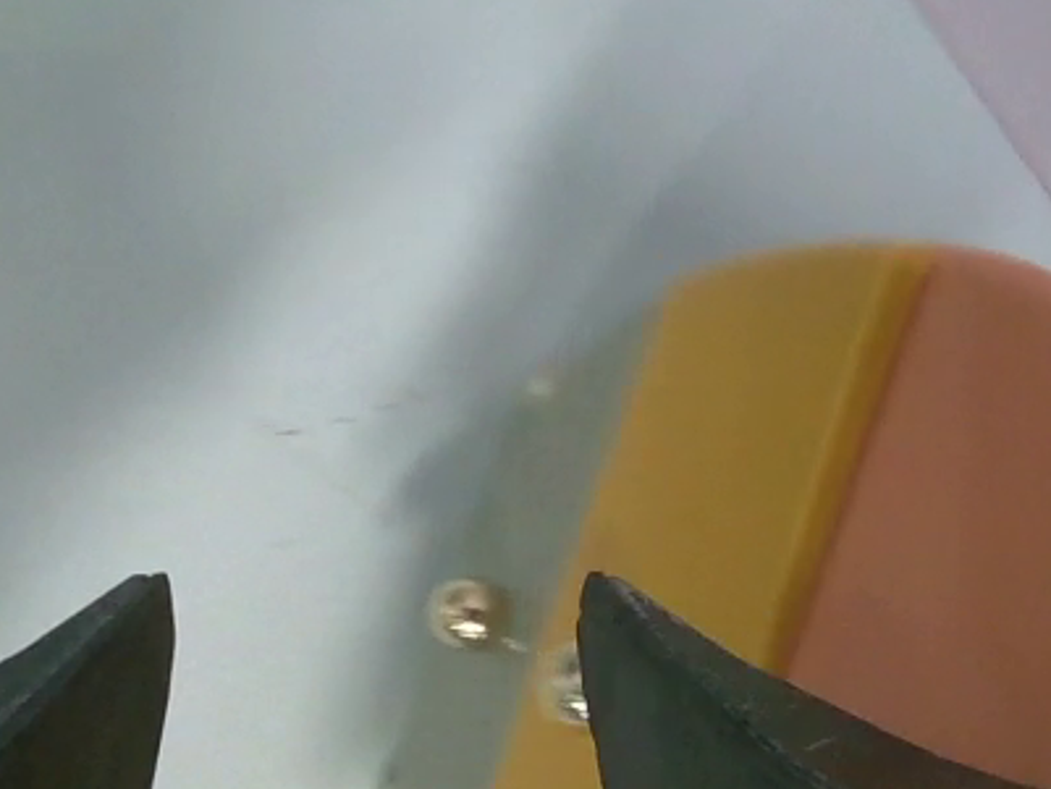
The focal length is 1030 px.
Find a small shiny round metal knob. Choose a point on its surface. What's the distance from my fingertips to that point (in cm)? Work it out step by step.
Where the fingertips would meet: at (373, 592), depth ≈ 14.9 cm
Small shiny round metal knob: at (465, 606), depth ≈ 30.2 cm
Ahead = object depth - fingertip depth = 30.2 - 14.9 = 15.3 cm
Right of the fingertips ≈ 2.6 cm
Down from the fingertips ≈ 2.1 cm
Straight-line distance = √(ahead² + right² + down²) = √(15.3² + 2.6² + 2.1²) = 15.7 cm
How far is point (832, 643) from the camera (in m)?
0.18
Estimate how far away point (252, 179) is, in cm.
33.3
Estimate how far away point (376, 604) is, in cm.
35.9
